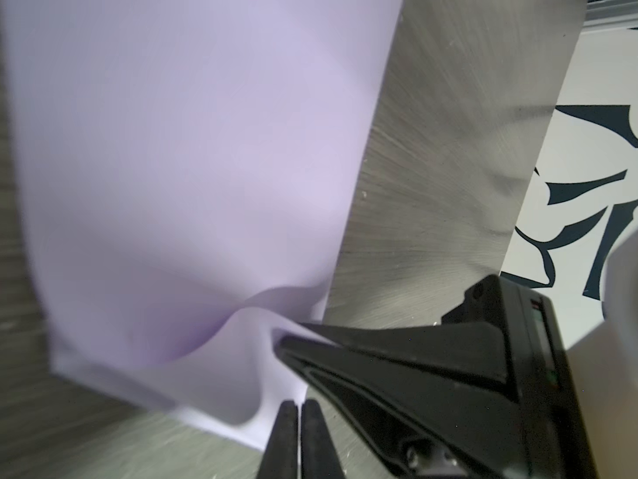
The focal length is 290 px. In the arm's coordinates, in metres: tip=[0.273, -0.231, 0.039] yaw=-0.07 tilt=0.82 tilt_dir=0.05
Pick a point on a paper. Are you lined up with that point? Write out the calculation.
Paper: pixel (192, 113)
Going straight down, the gripper lands at: (239, 374)
Error right in the image ≈ -0.011 m
Error up in the image ≈ 0.084 m
Image right, in the arm's axes = (cos(yaw), sin(yaw)) = (cos(-0.07), sin(-0.07)) = (0.998, -0.070)
Image up, in the arm's axes = (-sin(yaw), cos(yaw)) = (0.070, 0.998)
Move = error right * image right + error up * image up = -0.011 * (0.998, -0.070) + 0.084 * (0.070, 0.998) = (-0.005, 0.085) m
Target = tip + move = (0.273, -0.231) + (-0.005, 0.085) = (0.268, -0.146) m
Length of the move = sqrt((-0.005)^2 + 0.085^2) = 0.085 m
Lined up (within 0.02 m)? 0.085 >= 0.02, so no
